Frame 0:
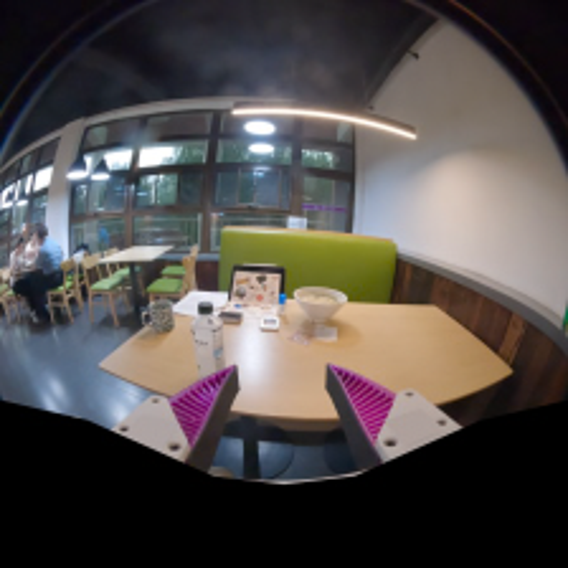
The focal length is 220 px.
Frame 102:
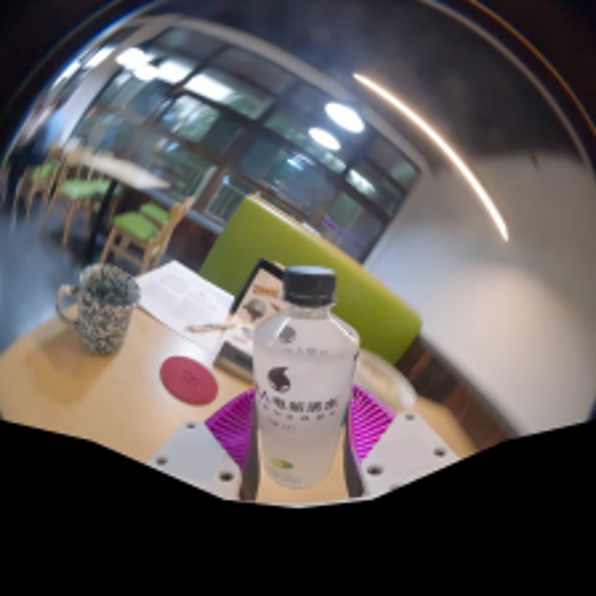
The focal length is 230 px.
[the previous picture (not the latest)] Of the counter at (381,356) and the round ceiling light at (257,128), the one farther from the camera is the round ceiling light.
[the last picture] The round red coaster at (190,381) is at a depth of 28 cm.
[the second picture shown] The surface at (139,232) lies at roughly 134 cm from the camera.
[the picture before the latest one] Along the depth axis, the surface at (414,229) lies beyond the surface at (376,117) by 72 cm.
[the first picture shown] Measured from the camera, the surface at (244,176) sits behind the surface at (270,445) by 210 cm.
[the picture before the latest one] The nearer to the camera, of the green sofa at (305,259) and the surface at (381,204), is the green sofa at (305,259).
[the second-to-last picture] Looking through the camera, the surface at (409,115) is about 141 cm away.
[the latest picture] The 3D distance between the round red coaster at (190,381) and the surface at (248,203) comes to 99 cm.
